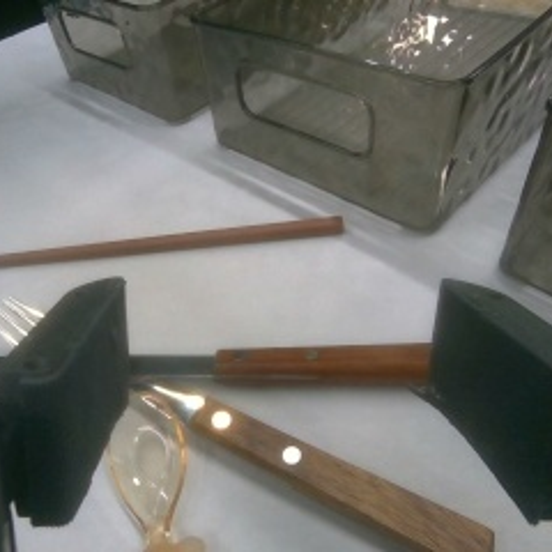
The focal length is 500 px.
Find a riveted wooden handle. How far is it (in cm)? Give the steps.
Pixel: (433, 530)
Edges: (331, 505), (350, 466)
Apparent size = √((350 - 331)² + (505 - 466)²) = 43 px
Actual size ≈ 1.3 cm
Depth = focal length × actual size / apparent size = 500 × 1.3 / 43 = 15.1 cm
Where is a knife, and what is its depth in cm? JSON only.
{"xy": [350, 364], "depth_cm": 18.2}
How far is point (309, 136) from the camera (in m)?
0.25
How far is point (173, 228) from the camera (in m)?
0.27
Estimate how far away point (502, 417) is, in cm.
7.9
